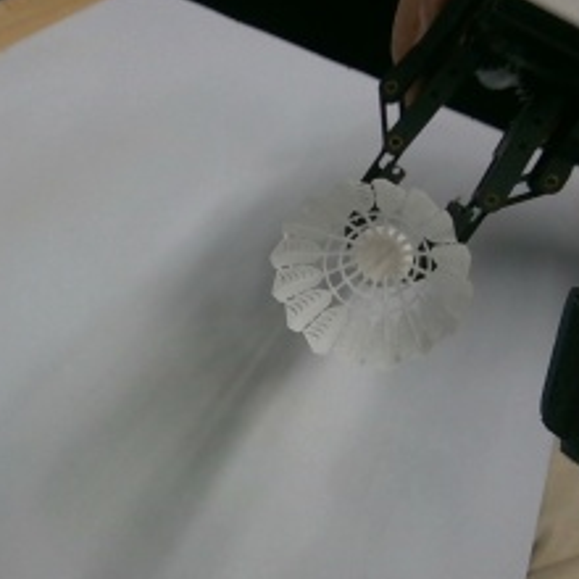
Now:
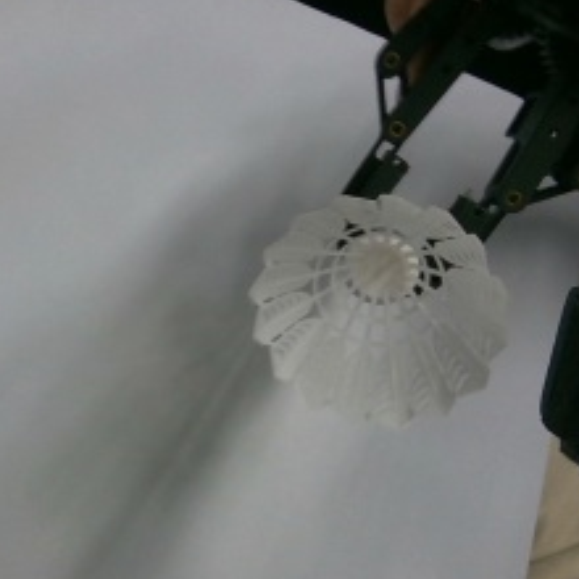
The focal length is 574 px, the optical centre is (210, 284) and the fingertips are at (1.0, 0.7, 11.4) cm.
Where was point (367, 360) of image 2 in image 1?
[365, 324]
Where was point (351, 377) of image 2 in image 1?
[351, 335]
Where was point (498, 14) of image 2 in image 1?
[476, 51]
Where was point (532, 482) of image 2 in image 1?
[534, 485]
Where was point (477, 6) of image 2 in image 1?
[462, 47]
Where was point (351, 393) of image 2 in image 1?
[351, 346]
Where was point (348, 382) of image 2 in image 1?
[349, 339]
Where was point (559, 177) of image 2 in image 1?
[531, 185]
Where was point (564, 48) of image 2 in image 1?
[530, 80]
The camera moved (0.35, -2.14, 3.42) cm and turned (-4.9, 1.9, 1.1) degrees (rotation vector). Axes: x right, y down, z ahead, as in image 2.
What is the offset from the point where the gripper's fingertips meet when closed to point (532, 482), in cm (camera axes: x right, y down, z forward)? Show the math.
In image 1: (534, 485)
Lens distortion: small
Without the rotation = (534, 485) rotated by (4.9, -1.9, -1.1) degrees = (505, 423)
Disparity in y = 423 - 482 = -59 px
Pixels from centre = 423 - 284 = 139 px
Depth = (focal length × move down - pixels from centre × move ahead) / disparity = (574 × (-2.14) - 139 × 3.42) / (-59) = (-1228.36 - 475.38) / (-59) = -1703.74 / (-59) = 28.9 cm
Right of the camera ≈ 16.4 cm
Down from the camera ≈ 10.1 cm
From the fingertips = (right, down, depth) - fingertips = (16.4, 10.1, 28.9) - (1.0, 0.7, 11.4) = (15.4, 9.4, 17.5) cm
If I closed now, would that point be between the fingertips? no
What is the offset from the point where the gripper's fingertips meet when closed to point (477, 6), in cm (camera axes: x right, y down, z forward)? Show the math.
In image 1: (462, 47)
Lens distortion: small
Without the rotation = (462, 47) rotated by (4.9, -1.9, -1.1) degrees = (444, -14)
Disparity in x = 444 - 477 = -33 px
Pixels from centre = 444 - 210 = 234 px
Depth = (focal length × move right - pixels from centre × move ahead) / disparity = (574 × 0.35 - 234 × 3.42) / (-33) = (200.9 - 800.28) / (-33) = -599.38 / (-33) = 18.2 cm
Right of the camera ≈ 8.6 cm
Down from the camera ≈ -8.9 cm
From the fingertips = (right, down, depth) - fingertips = (8.6, -8.9, 18.2) - (1.0, 0.7, 11.4) = (7.6, -9.6, 6.8) cm
If I closed now, would that point be between the fingertips? no
